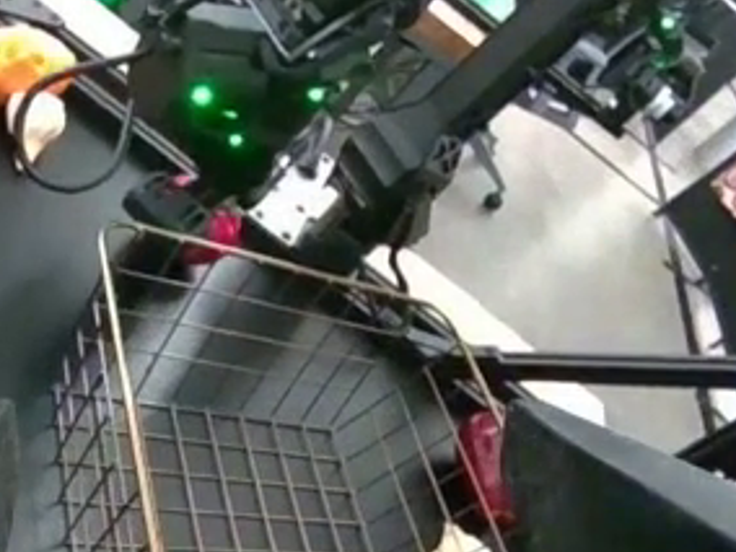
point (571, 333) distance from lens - 319.5 cm
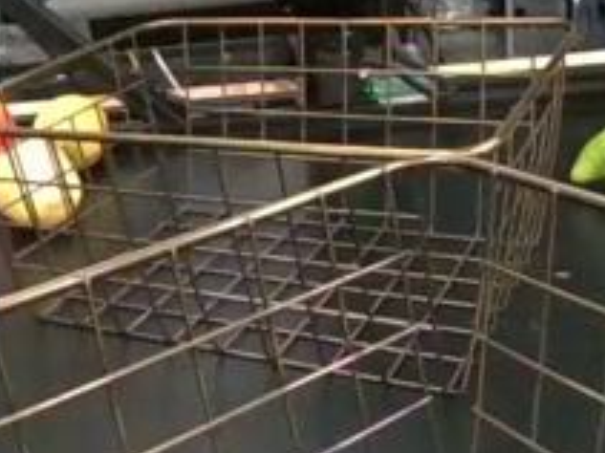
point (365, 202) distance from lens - 61.5 cm
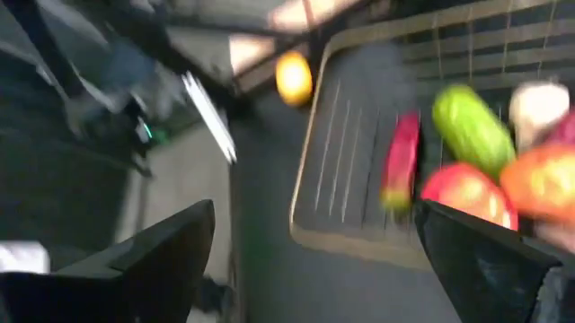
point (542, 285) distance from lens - 5.9 cm
